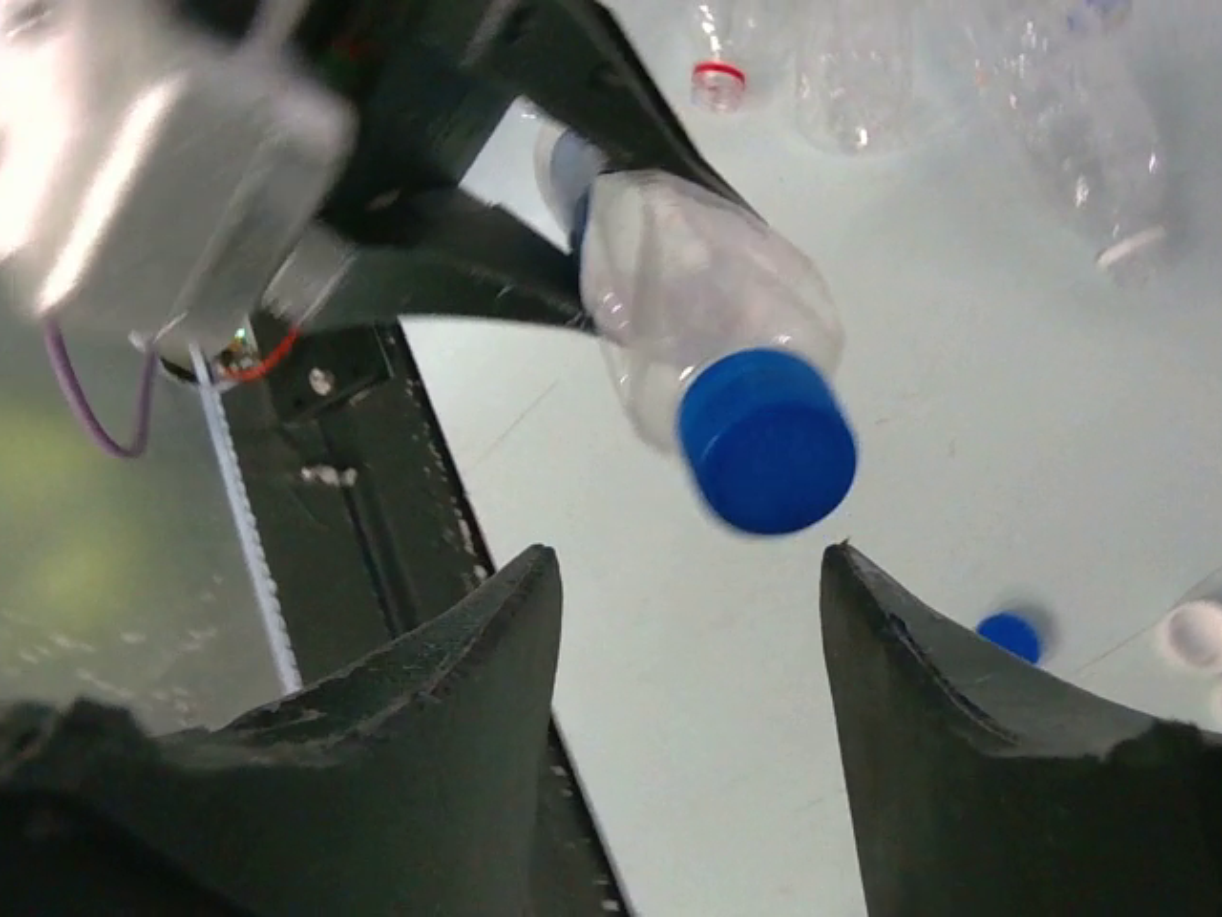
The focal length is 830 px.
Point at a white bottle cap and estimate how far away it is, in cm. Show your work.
Pixel: (1200, 629)
Endpoints: (1200, 600), (1200, 671)
Apparent size = 671 - 600 = 71 px
Physical size ≈ 3.2 cm
Distance from the camera = focal length * physical size / apparent size = 830 * 3.2 / 71 = 37.4 cm
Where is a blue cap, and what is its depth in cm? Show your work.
Pixel: (766, 438)
Endpoints: (724, 358), (807, 525)
Apparent size = sqrt((807 - 724)^2 + (525 - 358)^2) = 186 px
Physical size ≈ 3.3 cm
Distance from the camera = focal length * physical size / apparent size = 830 * 3.3 / 186 = 14.7 cm
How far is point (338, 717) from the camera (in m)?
0.074
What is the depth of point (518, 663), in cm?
11.4
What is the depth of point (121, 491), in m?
0.502
